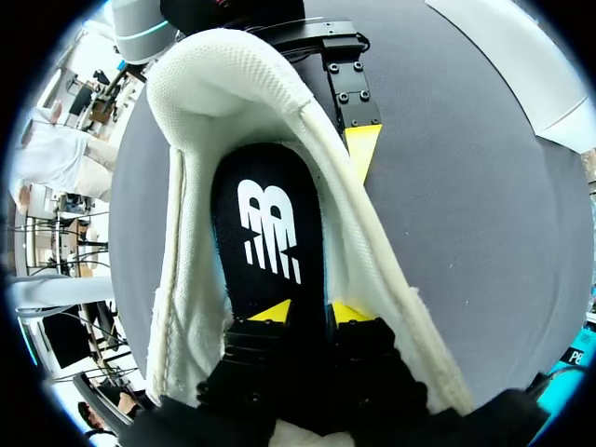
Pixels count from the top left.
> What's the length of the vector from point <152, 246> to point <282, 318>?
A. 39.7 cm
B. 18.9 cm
B
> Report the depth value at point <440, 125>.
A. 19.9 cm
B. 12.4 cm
B
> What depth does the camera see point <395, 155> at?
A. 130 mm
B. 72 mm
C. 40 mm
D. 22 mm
A
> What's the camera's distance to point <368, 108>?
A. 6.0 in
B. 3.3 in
B
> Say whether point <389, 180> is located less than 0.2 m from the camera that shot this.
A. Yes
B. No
A
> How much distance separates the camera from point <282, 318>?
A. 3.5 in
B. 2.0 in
A
